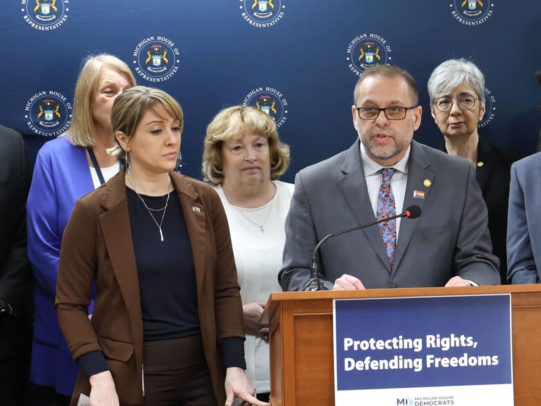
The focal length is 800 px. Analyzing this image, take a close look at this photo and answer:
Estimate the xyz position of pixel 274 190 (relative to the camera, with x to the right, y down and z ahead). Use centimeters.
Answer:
(2, -6, 357)

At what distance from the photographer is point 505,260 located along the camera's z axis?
3.63 metres

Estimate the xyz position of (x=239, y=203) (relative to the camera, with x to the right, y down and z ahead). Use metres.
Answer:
(-0.13, 0.00, 3.50)

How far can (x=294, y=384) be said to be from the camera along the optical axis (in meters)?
1.95

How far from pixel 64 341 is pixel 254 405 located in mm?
1231

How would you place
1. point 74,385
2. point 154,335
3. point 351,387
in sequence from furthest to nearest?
point 74,385
point 154,335
point 351,387

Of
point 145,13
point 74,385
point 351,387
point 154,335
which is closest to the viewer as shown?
point 351,387

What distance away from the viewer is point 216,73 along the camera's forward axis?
3.94 meters

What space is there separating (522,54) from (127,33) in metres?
1.98

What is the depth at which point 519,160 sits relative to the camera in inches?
134

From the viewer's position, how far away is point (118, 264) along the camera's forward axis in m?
2.55

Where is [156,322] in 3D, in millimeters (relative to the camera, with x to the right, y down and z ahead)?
(-360, 382, 2581)

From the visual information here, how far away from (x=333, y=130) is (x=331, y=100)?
0.15 meters

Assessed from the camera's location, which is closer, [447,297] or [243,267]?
[447,297]

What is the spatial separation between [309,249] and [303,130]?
51.3 inches

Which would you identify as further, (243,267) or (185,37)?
(185,37)

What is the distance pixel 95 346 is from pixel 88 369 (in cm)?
7

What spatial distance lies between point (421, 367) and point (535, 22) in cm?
269

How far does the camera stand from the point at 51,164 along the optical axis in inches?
137

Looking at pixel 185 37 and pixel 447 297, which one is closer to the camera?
pixel 447 297

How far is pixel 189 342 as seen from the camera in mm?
2586

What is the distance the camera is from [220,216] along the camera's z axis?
9.05 ft

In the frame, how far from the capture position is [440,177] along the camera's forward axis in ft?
9.33
